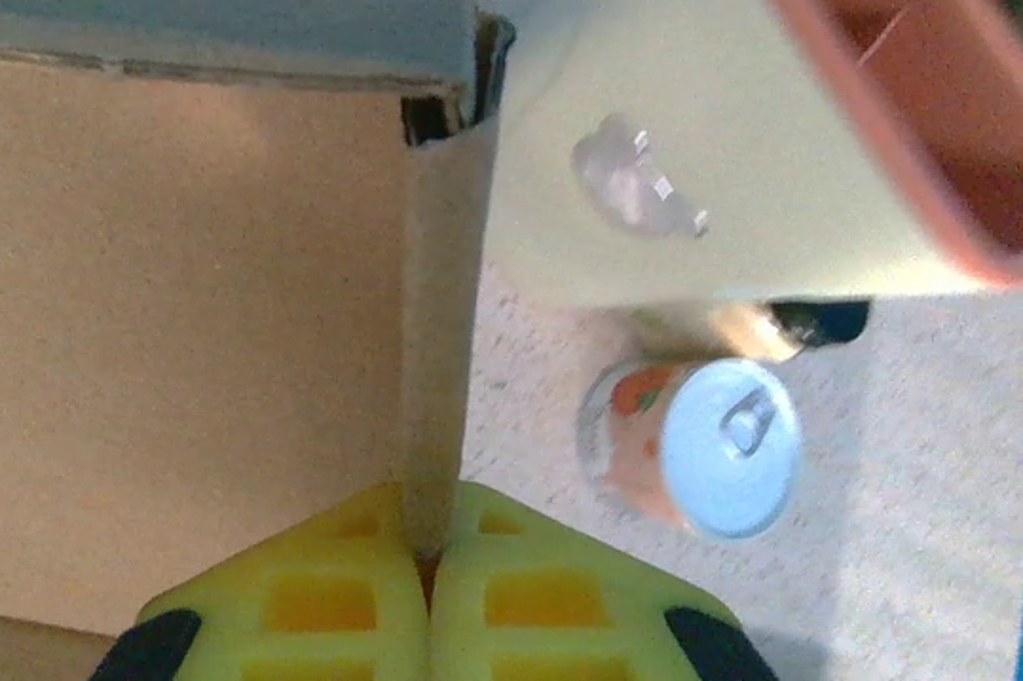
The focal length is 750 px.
the can at (691, 444) grasp width (cm): 7
length (the can at (691, 444)) (cm): 10
the brown cardboard at (139, 257) depth (cm): 11
